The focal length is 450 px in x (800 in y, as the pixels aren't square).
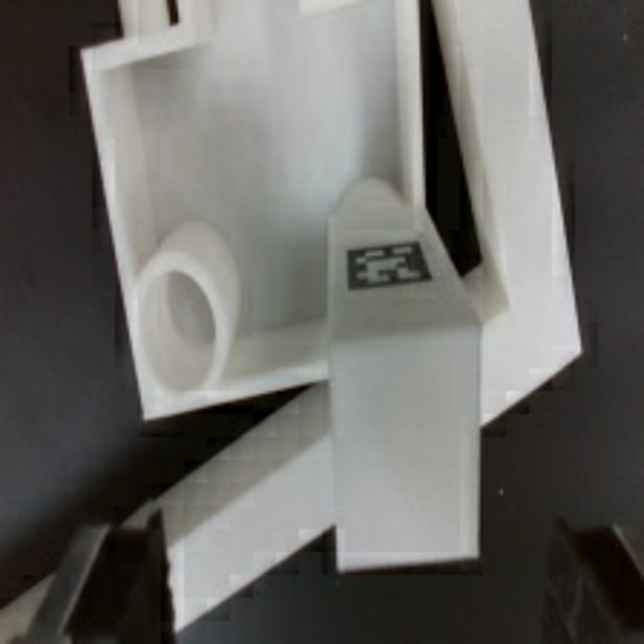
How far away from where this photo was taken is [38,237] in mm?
179

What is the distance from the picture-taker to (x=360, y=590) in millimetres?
210

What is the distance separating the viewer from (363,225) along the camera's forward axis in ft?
0.47

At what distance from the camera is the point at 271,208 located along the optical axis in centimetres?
17.4

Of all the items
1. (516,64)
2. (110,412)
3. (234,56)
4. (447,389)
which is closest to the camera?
(447,389)

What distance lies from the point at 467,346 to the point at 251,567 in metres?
0.11

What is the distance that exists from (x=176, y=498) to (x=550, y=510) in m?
0.16

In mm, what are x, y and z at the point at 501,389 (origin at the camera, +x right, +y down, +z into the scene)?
(61, 14, 159)

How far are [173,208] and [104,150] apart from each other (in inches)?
1.28

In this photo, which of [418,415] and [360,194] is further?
[360,194]

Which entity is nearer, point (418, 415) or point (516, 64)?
point (418, 415)

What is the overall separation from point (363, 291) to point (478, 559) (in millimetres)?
133

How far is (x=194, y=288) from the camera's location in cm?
17.8

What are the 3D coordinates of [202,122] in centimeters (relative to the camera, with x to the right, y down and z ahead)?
(-4.6, -4.0, 16.8)

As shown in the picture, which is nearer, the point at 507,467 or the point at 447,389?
the point at 447,389

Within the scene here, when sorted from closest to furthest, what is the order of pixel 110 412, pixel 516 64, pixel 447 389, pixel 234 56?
1. pixel 447 389
2. pixel 516 64
3. pixel 234 56
4. pixel 110 412

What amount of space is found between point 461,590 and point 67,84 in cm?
20.2

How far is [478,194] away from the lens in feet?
0.52

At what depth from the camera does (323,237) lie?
176 mm

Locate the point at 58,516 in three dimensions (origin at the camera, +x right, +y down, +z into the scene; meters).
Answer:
(-0.119, 0.050, 0.203)

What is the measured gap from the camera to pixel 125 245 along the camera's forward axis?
14.9cm

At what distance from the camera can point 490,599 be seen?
0.21 m

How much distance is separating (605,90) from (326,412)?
12.3 cm
